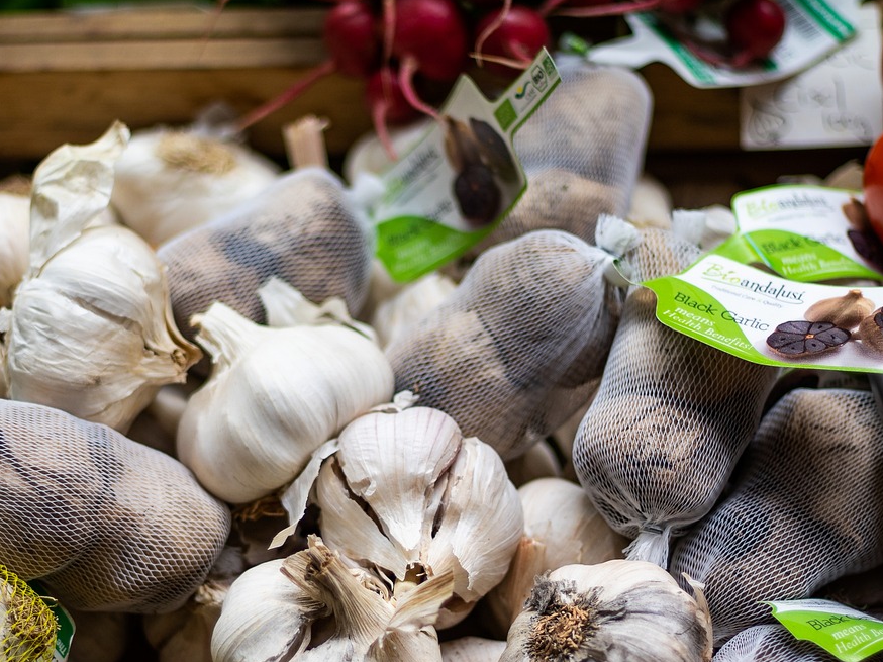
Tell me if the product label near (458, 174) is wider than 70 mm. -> no
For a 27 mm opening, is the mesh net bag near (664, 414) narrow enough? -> no
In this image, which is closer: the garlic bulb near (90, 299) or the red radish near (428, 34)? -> the garlic bulb
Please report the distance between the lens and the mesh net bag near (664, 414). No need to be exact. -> 440 mm
